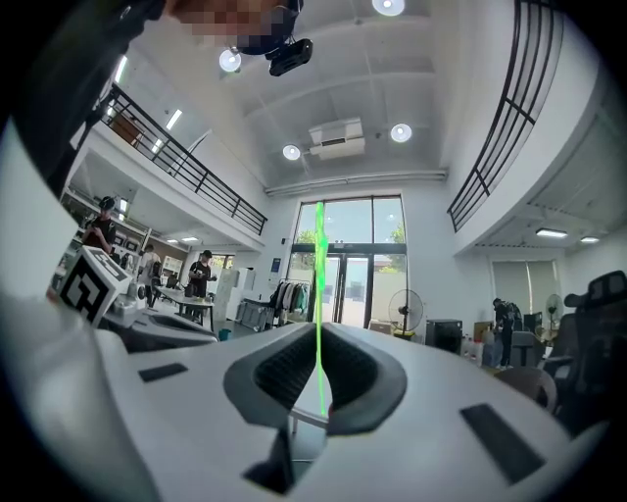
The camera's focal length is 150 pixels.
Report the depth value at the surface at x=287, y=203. Approximately 18.8ft.
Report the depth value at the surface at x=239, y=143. Approximately 14.0ft.
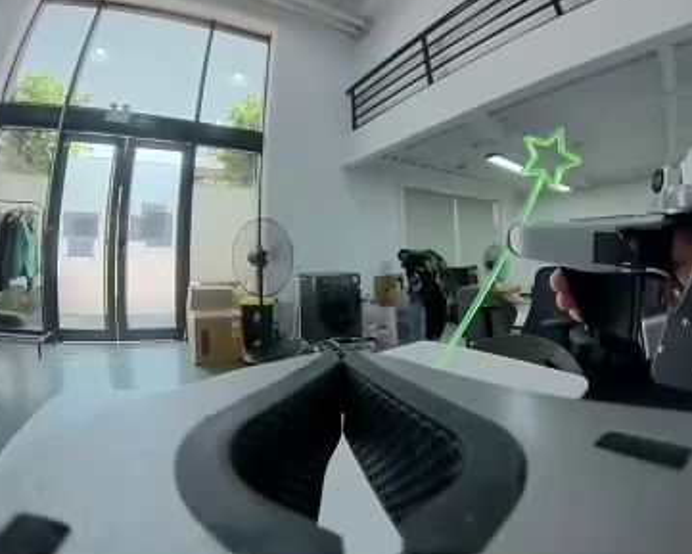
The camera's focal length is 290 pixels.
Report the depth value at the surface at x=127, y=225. Approximately 9.9ft.
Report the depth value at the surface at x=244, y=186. Approximately 12.5ft.
